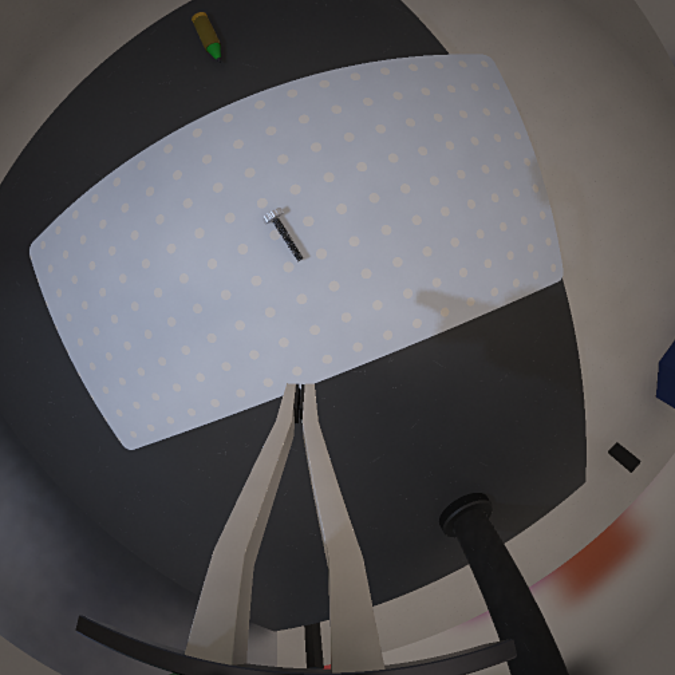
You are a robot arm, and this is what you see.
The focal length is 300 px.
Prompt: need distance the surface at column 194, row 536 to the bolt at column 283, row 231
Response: ~456 millimetres

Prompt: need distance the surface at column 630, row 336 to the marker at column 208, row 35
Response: ~2443 millimetres

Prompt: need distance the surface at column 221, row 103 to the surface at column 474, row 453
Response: ~513 millimetres

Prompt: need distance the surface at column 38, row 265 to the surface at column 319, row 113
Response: ~367 millimetres

